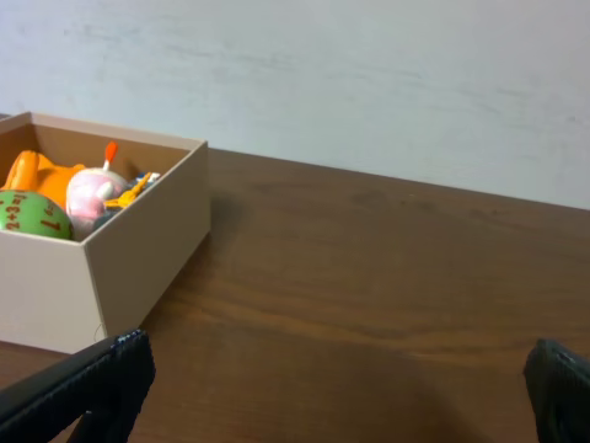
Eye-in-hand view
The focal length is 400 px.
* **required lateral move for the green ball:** left
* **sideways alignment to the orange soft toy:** 27.1cm to the left
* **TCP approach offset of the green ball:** 17.1cm
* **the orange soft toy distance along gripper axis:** 26.6cm
